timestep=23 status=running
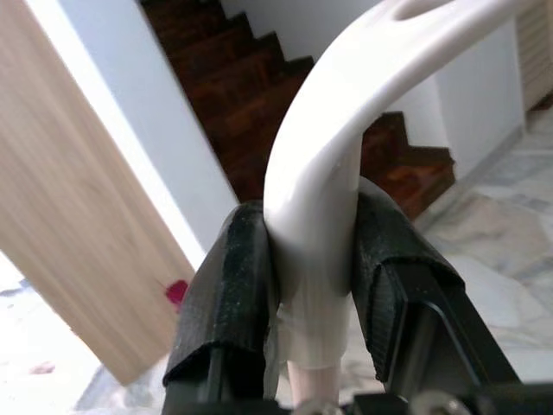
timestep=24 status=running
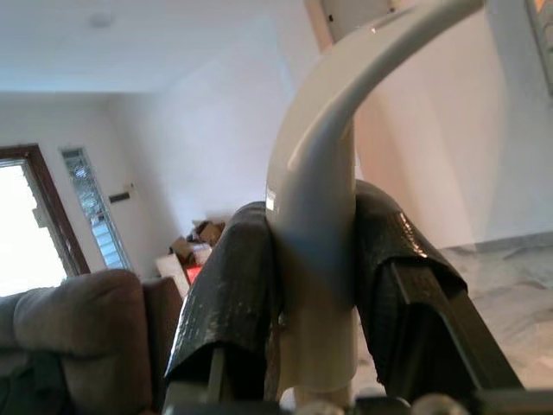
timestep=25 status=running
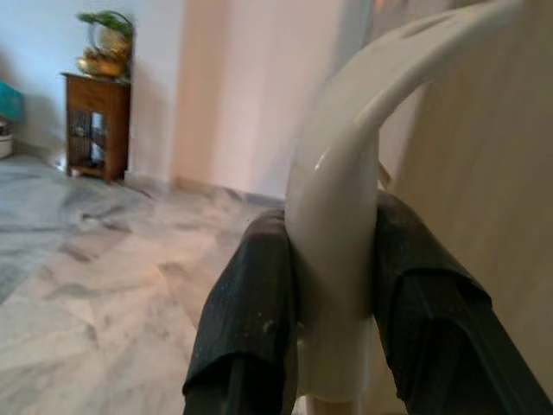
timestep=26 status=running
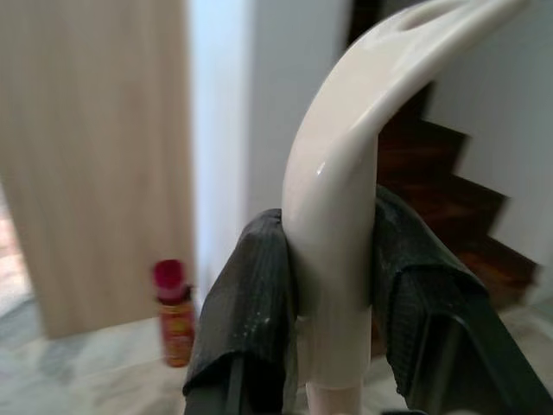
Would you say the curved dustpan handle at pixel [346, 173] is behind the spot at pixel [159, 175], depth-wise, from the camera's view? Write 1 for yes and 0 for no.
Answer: 0
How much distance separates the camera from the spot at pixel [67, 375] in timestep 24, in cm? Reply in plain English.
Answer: The camera is separated from the spot at pixel [67, 375] in timestep 24 by 91.7 centimeters.
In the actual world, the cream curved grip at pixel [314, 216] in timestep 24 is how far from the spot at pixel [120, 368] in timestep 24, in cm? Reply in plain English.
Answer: The estimated distance from the spot at pixel [120, 368] in timestep 24 to the cream curved grip at pixel [314, 216] in timestep 24 is 99.5 centimeters.
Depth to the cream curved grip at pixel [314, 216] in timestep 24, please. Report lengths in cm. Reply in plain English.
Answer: The camera sees the cream curved grip at pixel [314, 216] in timestep 24 at a depth of 7.1 centimeters.
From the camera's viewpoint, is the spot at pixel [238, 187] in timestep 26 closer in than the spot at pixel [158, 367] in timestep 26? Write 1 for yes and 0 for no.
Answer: 1
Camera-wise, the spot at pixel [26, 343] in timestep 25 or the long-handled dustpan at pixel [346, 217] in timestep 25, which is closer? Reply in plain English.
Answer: Between the long-handled dustpan at pixel [346, 217] in timestep 25 and the spot at pixel [26, 343] in timestep 25, the nearer to the camera turns out to be the long-handled dustpan at pixel [346, 217] in timestep 25.
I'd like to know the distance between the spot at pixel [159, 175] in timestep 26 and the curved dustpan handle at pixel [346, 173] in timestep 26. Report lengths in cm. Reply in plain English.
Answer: The segment joining the spot at pixel [159, 175] in timestep 26 and the curved dustpan handle at pixel [346, 173] in timestep 26 has a length of 90.8 centimeters.
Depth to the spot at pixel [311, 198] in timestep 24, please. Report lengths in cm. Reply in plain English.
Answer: From where the picture was taken, the spot at pixel [311, 198] in timestep 24 is about 7.0 centimeters away.
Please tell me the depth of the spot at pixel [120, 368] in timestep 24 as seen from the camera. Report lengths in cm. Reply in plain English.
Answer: The spot at pixel [120, 368] in timestep 24 is at a depth of 88.1 centimeters.
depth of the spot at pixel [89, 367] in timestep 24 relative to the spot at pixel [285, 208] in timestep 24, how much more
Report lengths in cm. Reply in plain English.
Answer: The spot at pixel [89, 367] in timestep 24 sits deeper in the scene than the spot at pixel [285, 208] in timestep 24, by 82.3 centimeters.
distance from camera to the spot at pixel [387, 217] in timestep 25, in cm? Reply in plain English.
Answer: The distance from the camera to the spot at pixel [387, 217] in timestep 25 is 7.5 centimeters.
